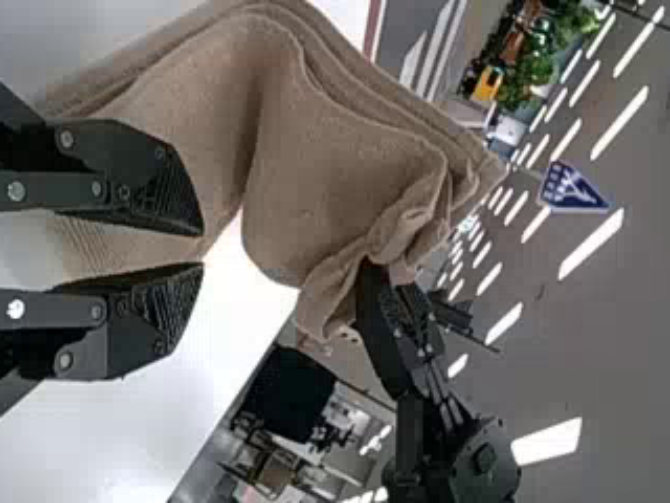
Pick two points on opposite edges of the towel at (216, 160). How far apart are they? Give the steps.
True span ~ 18.0 cm
Edge pixels: (96, 65), (355, 271)
Span in the image = sqrt((355 - 96)**2 + (271 - 65)**2) = 331 px
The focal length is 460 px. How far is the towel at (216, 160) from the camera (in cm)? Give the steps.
Distance from the camera = focal length * true span / span in the image = 460 * 18.0 / 331 = 25.0 cm
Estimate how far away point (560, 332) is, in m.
4.809
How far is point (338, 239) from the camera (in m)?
0.304
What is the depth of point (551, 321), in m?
5.111
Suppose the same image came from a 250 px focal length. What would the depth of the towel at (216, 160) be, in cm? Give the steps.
Distance from the camera = focal length * true span / span in the image = 250 * 18.0 / 331 = 13.6 cm
